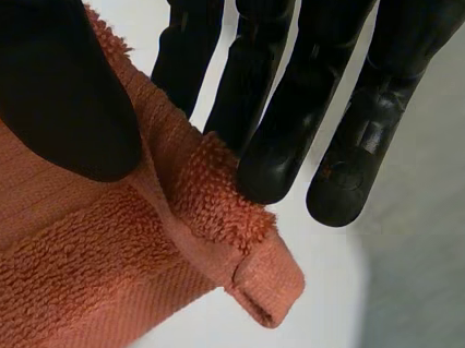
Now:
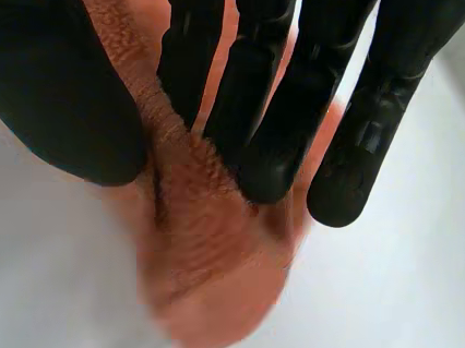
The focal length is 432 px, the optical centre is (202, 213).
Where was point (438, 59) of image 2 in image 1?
hidden
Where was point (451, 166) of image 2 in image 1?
[300, 220]
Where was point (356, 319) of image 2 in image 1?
out of view
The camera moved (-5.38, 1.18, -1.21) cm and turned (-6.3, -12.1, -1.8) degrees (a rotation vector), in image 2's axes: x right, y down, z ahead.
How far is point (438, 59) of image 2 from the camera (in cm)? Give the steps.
Same point in image 1: hidden, so can't triangulate
Depth by eye ≈ 52.3 cm
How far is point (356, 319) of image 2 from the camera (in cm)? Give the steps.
Same point in image 1: out of view, so can't triangulate
Depth by eye ≈ 24.5 cm
